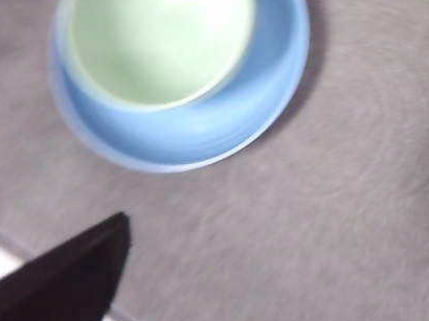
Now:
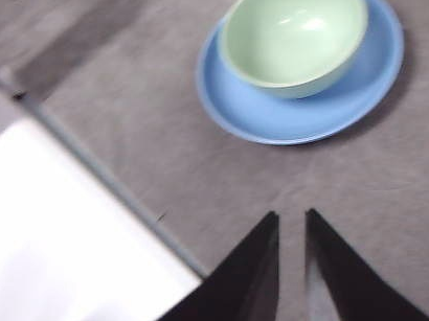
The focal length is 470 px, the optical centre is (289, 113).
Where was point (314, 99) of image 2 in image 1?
[218, 95]
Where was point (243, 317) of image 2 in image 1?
on the gripper
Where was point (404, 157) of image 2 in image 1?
[335, 151]
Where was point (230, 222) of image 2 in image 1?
[150, 267]
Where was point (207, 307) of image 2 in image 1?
on the gripper
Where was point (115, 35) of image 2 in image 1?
out of view
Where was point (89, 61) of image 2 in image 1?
out of view
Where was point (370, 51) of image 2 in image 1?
[272, 17]
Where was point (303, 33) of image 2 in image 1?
[183, 2]
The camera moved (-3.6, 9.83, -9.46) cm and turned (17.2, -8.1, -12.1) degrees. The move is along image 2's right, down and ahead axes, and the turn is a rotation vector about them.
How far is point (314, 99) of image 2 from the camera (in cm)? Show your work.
In image 1: (218, 95)
Lens distortion: small
Without the rotation = (218, 95) rotated by (-17.2, 8.1, 12.1) degrees = (274, 230)
Parallax in y = 230 - 99 = 131 px
Pixels from centre = 230 - 113 = 117 px
Depth = (focal length * move down - pixels from centre * move ahead) / parallax = (470 * 9.83 - 117 * (-9.46)) / 131 = (4620.1 - (-1106.82)) / 131 = 5726.92 / 131 = 43.7 cm
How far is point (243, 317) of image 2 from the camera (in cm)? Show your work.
In image 1: it moves with the camera, so can't triangulate
Depth by eye ~ 7.5 cm
